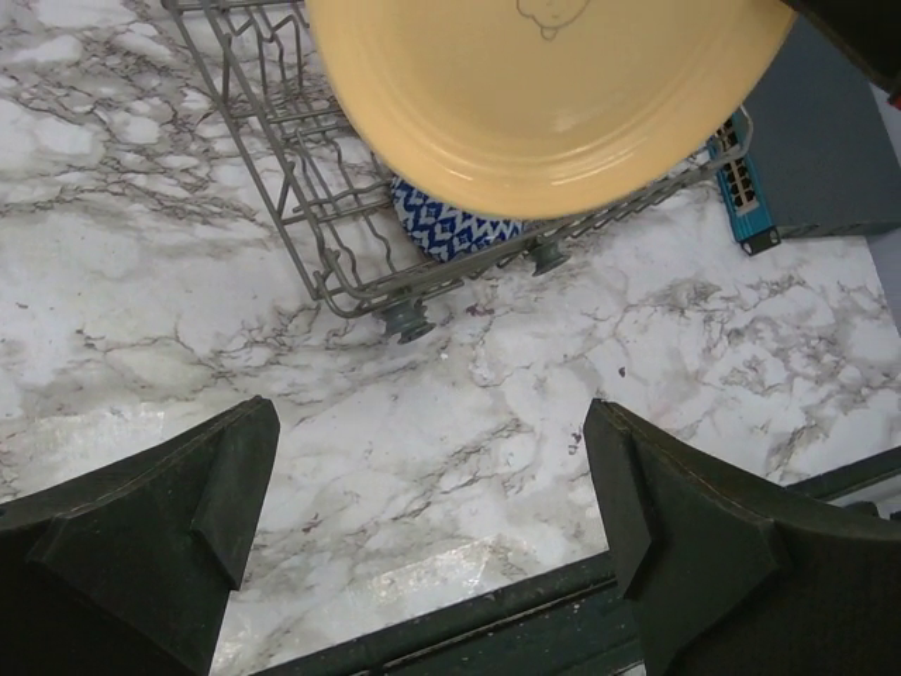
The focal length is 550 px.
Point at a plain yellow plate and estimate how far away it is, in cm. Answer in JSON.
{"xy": [517, 109], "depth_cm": 25.5}
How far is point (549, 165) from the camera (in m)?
0.270
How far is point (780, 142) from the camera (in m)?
0.603
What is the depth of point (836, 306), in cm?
64.7
